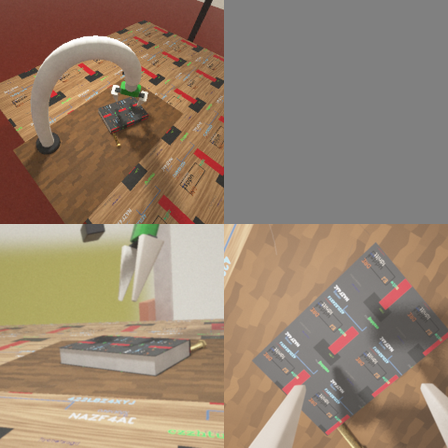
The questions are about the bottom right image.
the bolt separation from fingertips:
14.9 centimeters.
